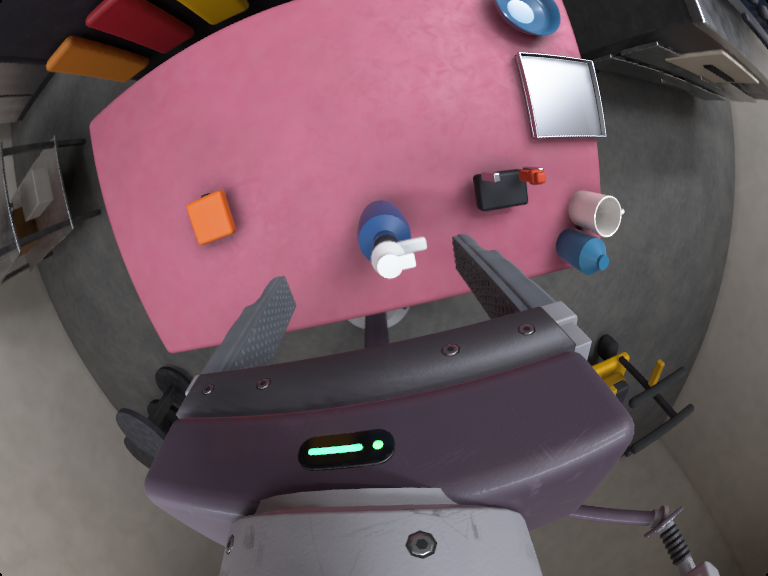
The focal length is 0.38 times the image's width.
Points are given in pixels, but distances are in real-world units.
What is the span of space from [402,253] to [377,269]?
0.105 ft

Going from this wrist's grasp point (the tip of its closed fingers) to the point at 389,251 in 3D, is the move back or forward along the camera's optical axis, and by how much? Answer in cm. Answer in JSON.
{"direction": "forward", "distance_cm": 11.2}

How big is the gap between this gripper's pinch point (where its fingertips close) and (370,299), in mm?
412

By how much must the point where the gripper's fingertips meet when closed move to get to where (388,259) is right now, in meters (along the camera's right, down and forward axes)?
(0.013, -0.018, 0.104)

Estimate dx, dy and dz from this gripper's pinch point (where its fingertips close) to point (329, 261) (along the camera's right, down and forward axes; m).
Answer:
(-0.098, -0.042, 0.373)

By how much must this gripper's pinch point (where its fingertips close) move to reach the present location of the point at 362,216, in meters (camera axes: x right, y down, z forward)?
(-0.024, -0.098, 0.242)

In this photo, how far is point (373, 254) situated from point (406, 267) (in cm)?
4.0

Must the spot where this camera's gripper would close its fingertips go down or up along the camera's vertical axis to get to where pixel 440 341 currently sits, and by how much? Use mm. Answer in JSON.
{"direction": "down", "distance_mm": 24}

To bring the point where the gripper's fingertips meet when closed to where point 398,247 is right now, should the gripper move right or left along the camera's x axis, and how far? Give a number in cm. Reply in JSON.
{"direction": "right", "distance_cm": 2.4}

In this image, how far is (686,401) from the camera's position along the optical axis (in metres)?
2.122

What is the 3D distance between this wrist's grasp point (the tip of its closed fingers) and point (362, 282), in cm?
39.6

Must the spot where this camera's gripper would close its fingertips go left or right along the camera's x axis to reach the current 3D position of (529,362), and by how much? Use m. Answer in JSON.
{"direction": "right", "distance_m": 0.042}

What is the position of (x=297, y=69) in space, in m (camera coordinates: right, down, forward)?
(-0.157, -0.397, 0.402)

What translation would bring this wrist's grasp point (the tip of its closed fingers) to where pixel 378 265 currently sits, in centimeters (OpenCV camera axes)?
(0.3, -1.2, 10.6)

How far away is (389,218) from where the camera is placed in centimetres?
37.4

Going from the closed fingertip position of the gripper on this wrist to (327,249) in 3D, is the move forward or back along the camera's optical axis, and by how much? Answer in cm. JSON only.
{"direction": "forward", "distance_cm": 36.3}

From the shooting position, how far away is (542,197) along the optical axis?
51.9cm

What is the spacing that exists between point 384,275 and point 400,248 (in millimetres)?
36

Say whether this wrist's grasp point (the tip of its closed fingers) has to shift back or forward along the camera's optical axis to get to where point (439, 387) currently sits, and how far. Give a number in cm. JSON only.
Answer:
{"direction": "back", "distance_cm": 12.6}

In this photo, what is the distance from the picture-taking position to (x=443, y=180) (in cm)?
50.3
